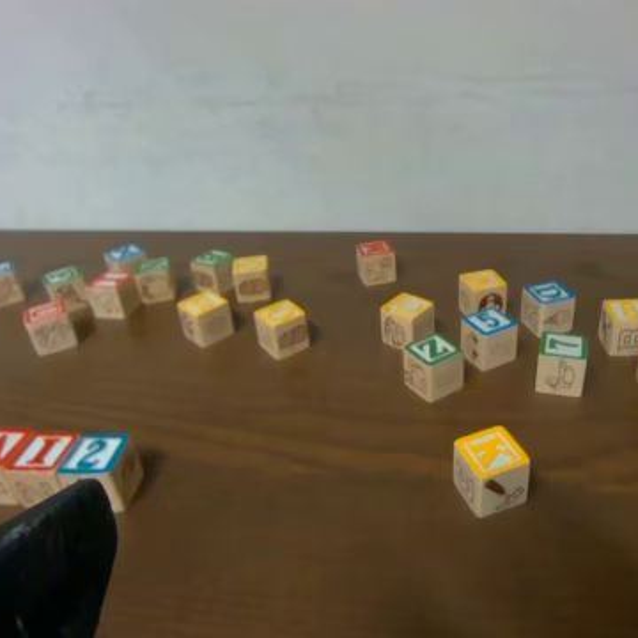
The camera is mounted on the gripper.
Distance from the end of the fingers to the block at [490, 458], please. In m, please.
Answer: I'd put it at 0.210 m.
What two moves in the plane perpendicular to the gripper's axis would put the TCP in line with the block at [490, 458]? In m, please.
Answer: Move 0.050 m right and 0.118 m down.
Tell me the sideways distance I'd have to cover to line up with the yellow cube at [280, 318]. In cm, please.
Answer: About 8.4 cm left, I think.
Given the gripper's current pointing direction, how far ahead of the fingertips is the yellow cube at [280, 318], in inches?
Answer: 12.3 in or so.
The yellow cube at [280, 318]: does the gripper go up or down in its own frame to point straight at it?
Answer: It's down.
